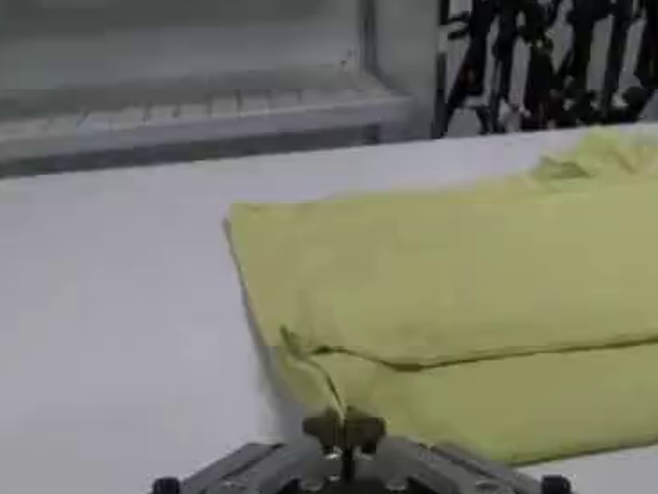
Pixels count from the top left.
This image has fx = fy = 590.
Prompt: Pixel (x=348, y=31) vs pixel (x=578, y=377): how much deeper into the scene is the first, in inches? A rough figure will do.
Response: approximately 42 inches

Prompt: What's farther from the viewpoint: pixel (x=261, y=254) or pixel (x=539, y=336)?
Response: pixel (x=261, y=254)

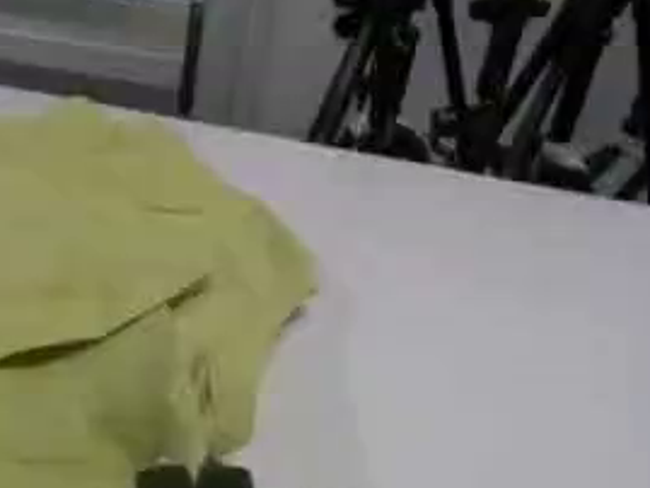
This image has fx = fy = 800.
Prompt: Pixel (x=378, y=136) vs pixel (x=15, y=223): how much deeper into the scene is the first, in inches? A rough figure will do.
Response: approximately 28 inches

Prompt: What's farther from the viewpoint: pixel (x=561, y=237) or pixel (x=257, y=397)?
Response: pixel (x=561, y=237)

